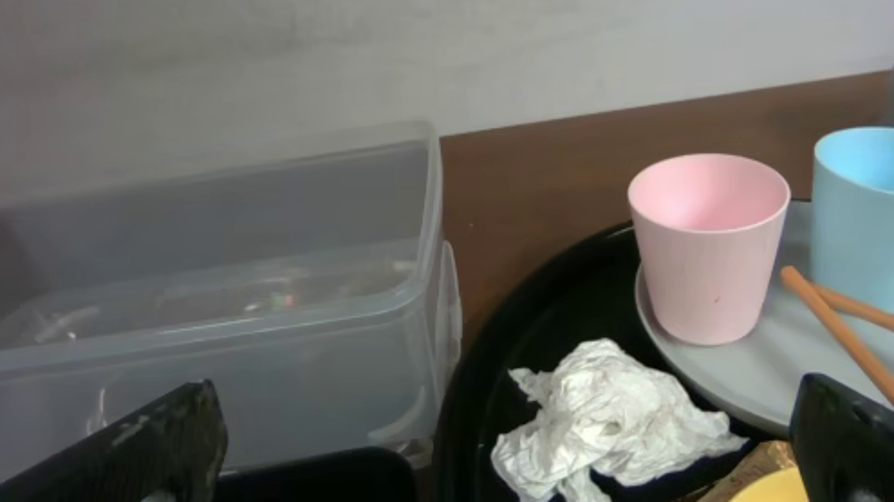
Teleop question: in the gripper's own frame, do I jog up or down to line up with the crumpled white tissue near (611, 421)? down
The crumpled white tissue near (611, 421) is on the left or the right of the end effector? right
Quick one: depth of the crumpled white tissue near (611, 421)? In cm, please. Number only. 24.0
